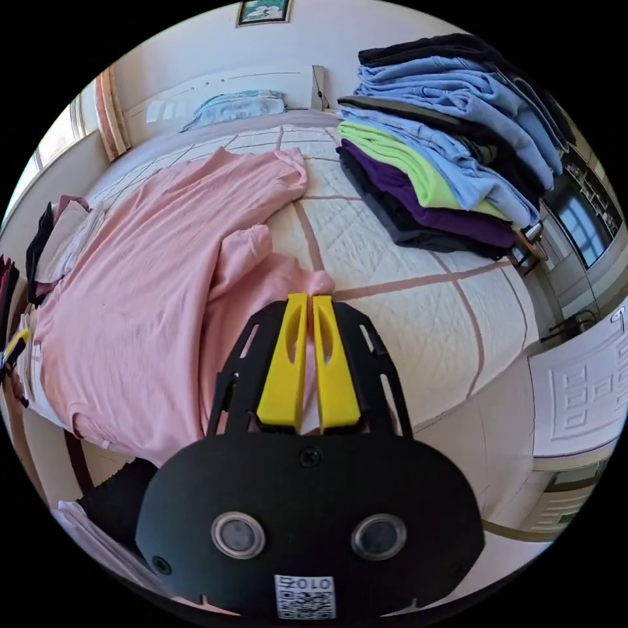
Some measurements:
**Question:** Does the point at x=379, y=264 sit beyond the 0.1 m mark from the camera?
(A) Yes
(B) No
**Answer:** (A)

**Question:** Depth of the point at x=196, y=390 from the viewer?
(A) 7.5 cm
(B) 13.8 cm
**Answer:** (B)

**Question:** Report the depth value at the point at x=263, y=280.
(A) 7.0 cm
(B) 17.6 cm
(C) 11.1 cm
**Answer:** (B)

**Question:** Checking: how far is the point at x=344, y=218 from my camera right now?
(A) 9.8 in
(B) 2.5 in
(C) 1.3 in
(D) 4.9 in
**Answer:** (A)

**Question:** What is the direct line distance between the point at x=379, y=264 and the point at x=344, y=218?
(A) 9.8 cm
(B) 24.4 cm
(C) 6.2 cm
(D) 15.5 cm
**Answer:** (A)

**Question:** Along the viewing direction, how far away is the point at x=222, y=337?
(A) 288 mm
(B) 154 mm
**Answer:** (B)

